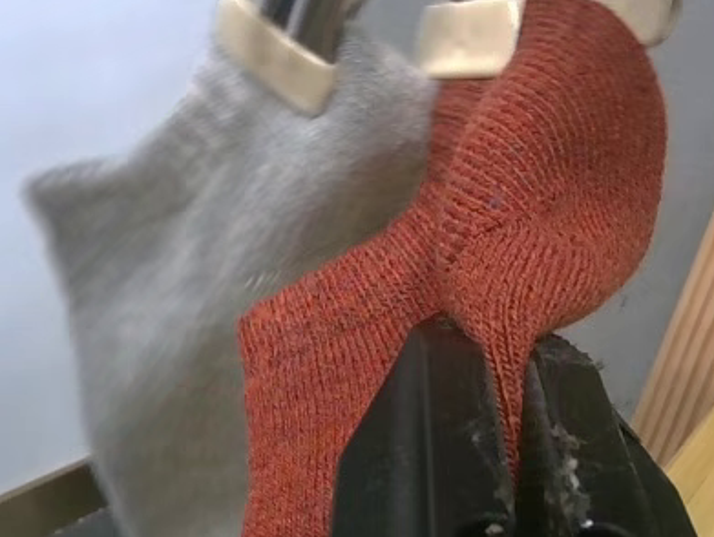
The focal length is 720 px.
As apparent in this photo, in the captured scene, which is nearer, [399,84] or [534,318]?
[534,318]

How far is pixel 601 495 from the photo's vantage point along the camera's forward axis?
0.207ft

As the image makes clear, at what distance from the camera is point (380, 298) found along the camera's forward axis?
0.340ft

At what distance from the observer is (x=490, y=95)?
0.09 m

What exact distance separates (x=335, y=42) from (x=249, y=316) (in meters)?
0.05

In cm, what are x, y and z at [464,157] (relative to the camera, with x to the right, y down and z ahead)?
(1.4, -1.4, 9.1)

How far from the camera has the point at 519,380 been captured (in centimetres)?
7.8

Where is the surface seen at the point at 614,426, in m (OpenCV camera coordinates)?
(0.026, 0.016, 0.070)

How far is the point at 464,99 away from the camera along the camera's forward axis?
111 mm

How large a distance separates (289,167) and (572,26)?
0.176ft

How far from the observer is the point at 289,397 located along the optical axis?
0.11 metres

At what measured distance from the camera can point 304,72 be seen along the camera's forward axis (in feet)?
0.39

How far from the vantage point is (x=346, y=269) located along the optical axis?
0.11 meters

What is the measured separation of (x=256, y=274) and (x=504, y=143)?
0.06 meters

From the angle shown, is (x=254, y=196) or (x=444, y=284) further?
(x=254, y=196)

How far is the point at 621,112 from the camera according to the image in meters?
0.09

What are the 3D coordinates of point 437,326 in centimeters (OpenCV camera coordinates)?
(1.0, 0.7, 8.6)

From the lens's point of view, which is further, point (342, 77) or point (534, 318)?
point (342, 77)

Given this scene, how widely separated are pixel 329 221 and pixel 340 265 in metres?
0.02

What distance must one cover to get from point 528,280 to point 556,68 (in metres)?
0.03
